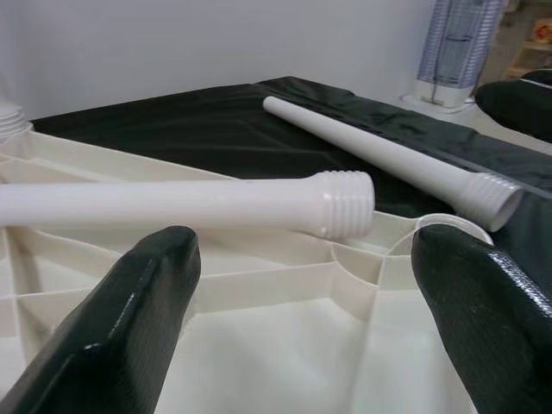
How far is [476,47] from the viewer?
0.953 m

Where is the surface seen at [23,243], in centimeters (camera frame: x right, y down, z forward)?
(-19.0, 2.8, 25.8)

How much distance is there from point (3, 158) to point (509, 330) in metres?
0.463

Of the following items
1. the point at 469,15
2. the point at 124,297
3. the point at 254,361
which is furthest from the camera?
the point at 469,15

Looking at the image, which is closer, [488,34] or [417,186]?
[417,186]

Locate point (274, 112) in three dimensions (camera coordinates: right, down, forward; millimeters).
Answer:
(-9, -153, 573)

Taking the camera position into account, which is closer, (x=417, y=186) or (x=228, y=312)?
(x=228, y=312)

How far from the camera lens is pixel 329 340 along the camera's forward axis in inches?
8.35

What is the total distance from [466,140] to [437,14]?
0.666m

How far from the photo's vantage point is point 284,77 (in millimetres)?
800

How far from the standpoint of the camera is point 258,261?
260 millimetres

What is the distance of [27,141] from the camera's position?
395 mm

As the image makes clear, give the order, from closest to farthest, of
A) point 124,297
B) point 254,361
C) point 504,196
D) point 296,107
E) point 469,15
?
point 124,297
point 254,361
point 504,196
point 296,107
point 469,15

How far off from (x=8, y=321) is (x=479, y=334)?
25.1 cm

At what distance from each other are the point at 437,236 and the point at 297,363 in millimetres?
140

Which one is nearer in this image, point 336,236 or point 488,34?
point 336,236

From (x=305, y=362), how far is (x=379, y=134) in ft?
1.335

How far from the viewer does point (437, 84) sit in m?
1.049

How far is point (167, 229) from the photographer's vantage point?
0.312 feet

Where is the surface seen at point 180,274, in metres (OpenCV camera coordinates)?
(-0.024, 0.017, 0.086)

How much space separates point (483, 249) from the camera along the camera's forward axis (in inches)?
3.00

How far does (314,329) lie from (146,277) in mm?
173

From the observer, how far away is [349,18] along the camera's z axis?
0.841 meters
